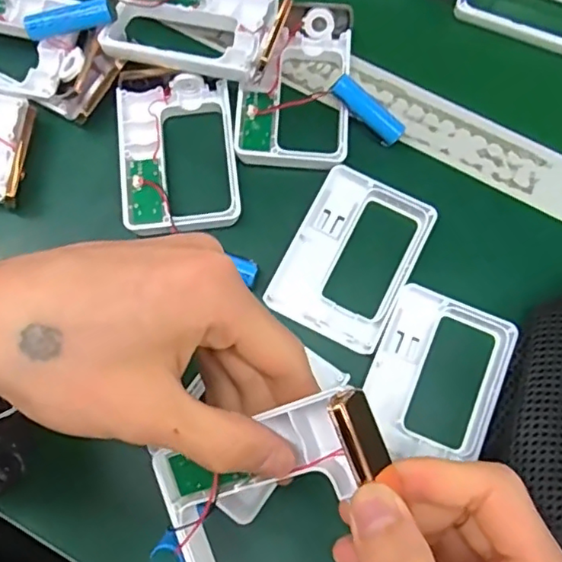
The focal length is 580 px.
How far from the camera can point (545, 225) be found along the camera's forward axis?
349 millimetres

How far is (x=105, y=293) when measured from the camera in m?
0.183

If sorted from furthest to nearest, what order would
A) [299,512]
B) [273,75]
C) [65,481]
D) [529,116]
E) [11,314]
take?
[529,116] → [273,75] → [65,481] → [299,512] → [11,314]

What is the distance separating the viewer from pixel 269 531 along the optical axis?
292mm

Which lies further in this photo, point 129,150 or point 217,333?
point 129,150

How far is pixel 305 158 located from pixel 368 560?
0.233 m

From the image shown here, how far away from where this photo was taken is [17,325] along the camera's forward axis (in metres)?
0.181

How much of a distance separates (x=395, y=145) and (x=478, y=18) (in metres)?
0.111

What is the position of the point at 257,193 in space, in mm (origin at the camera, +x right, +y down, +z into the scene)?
(-14, -54, 354)

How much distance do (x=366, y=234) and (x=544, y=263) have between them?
10.5cm

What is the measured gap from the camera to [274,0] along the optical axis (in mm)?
356

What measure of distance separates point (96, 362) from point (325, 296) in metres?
0.172

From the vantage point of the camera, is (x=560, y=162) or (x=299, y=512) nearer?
(x=299, y=512)

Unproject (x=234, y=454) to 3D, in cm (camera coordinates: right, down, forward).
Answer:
(-1.6, 6.0, 19.9)

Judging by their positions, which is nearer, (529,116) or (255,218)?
(255,218)

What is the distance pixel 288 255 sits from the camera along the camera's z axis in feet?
1.093

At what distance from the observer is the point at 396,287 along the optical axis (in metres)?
0.327

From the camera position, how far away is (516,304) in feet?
1.076

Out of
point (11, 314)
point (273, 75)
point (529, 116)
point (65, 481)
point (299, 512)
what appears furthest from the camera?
point (529, 116)

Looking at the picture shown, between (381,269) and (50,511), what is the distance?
229mm

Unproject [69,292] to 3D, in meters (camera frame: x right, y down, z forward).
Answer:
(-0.067, 0.004, 0.185)

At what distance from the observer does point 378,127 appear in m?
0.351
